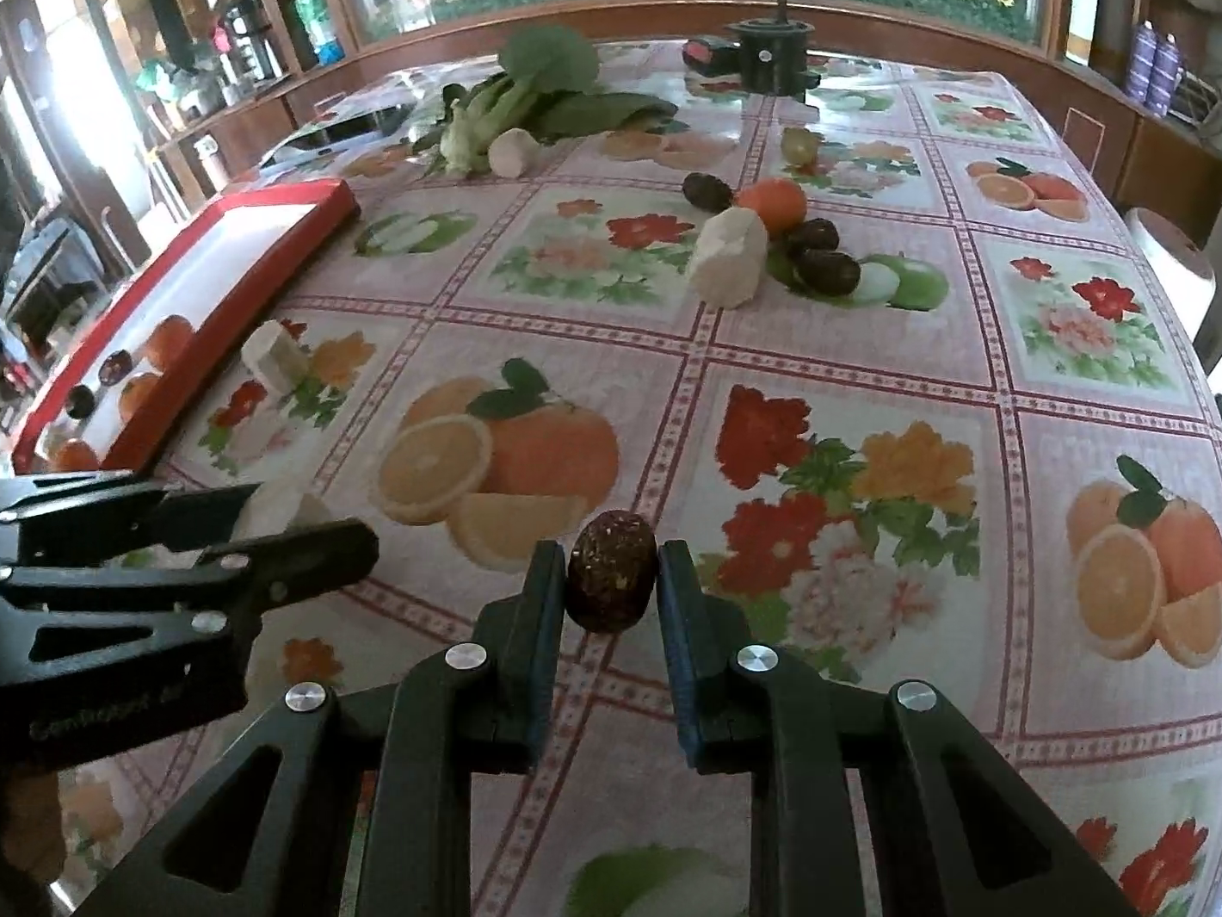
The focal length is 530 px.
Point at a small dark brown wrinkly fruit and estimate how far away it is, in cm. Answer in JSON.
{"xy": [610, 574], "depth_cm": 11.0}
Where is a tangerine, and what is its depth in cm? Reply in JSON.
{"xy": [771, 203], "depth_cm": 21.1}
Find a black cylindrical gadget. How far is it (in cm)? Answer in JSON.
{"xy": [771, 52], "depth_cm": 32.3}
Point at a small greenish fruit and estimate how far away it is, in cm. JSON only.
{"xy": [799, 143], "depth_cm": 26.1}
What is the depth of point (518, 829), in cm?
10.4
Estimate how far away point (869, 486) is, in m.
0.148
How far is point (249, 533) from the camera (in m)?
0.123
